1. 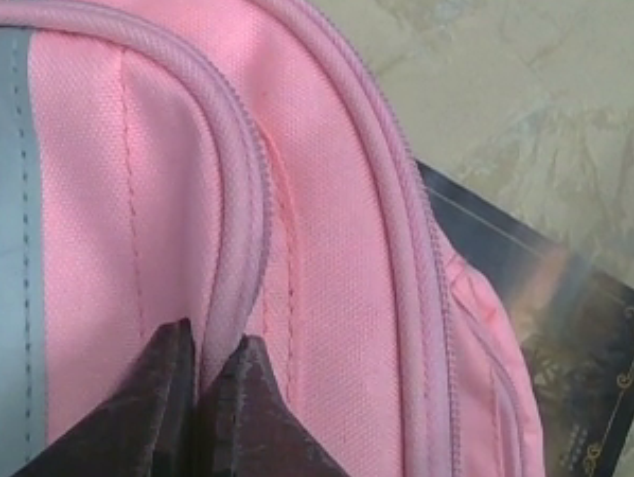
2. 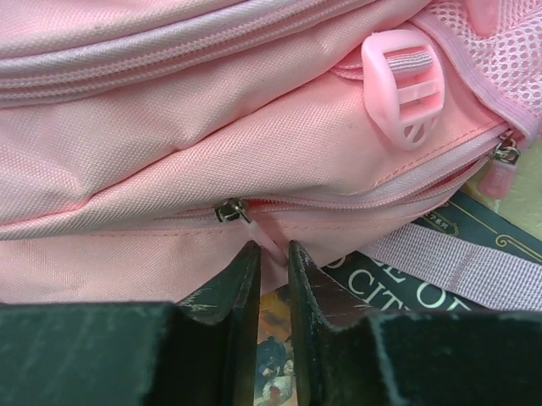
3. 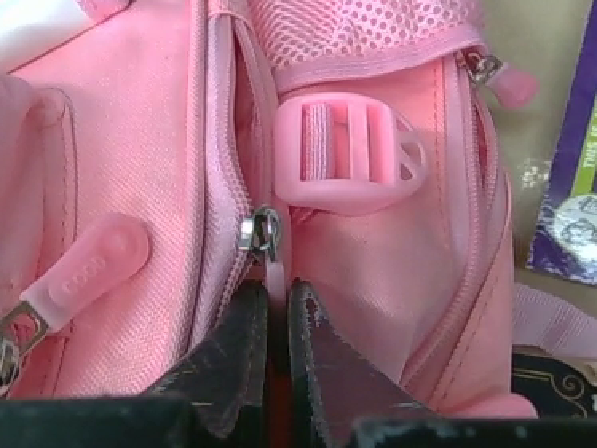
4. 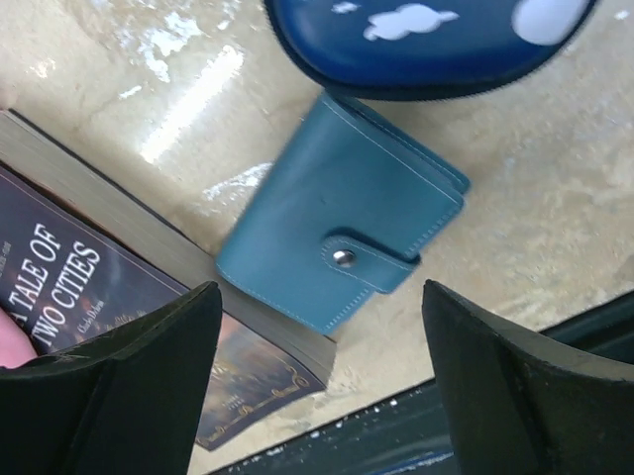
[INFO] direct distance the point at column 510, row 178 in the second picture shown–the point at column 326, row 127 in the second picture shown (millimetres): 109
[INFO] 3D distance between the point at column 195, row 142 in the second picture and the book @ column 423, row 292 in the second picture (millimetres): 132
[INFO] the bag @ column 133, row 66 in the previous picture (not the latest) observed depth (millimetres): 161
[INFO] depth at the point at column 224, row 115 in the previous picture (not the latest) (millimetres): 141
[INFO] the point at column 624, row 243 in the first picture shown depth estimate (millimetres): 413
